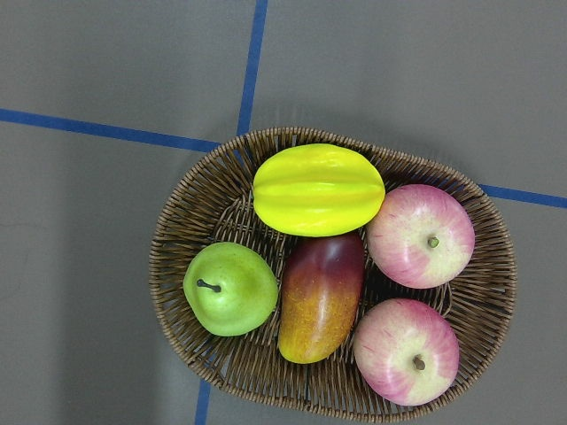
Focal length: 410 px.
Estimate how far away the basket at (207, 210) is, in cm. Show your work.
Real size ≈ 30.0 cm
Edge pixels: (155, 231), (508, 323)
Size in the image = √((508 - 155)² + (323 - 231)²) = 365 px
Distance from the camera = focal length · real size / size in the image = 410 · 30.0 / 365 = 33.7 cm
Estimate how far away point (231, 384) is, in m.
0.337
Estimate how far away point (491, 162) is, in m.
0.387
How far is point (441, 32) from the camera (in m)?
0.372
